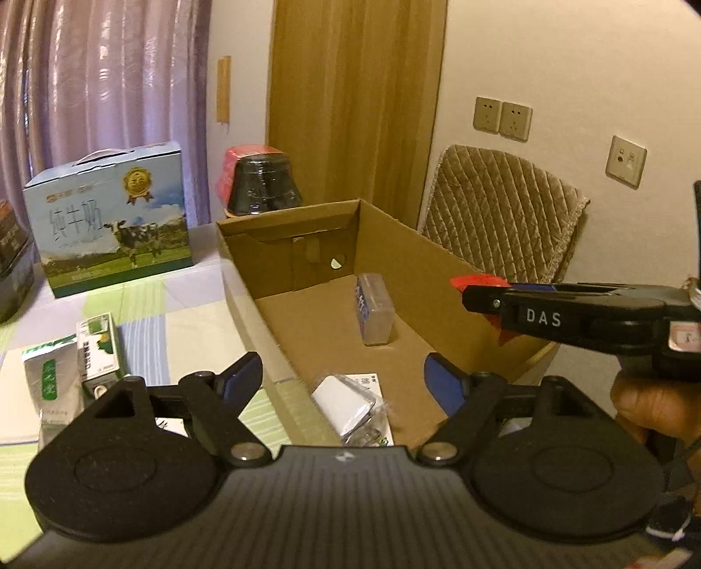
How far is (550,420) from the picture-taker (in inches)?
2.43

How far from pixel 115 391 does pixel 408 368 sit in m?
0.34

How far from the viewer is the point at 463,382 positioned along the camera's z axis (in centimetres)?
9.9

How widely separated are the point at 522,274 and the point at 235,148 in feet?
2.13

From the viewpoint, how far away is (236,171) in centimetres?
47.0

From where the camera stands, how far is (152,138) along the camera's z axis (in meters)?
1.08

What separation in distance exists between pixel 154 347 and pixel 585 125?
0.87 metres

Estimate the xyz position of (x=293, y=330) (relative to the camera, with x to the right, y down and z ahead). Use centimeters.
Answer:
(-6.5, 6.5, 41.0)

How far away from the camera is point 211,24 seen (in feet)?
3.07

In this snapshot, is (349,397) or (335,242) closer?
(349,397)

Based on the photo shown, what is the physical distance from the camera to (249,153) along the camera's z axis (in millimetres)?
484

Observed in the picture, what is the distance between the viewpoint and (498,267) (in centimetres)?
71.9

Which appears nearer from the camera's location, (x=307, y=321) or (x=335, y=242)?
(x=307, y=321)

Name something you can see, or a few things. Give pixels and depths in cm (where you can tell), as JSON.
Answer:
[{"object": "open cardboard box", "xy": [307, 228], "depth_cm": 43.5}, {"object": "black wrapped jar", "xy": [263, 182], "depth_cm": 46.6}, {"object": "blue milk carton box", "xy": [110, 223], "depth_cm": 39.9}, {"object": "quilted chair", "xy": [504, 210], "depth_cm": 68.5}, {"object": "clear plastic case", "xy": [373, 309]}]

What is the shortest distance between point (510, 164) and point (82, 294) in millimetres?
900

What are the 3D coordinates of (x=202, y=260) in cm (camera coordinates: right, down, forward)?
(-24.9, -3.3, 53.5)

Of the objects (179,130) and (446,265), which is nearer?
(446,265)

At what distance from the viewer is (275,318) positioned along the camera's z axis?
42.6cm
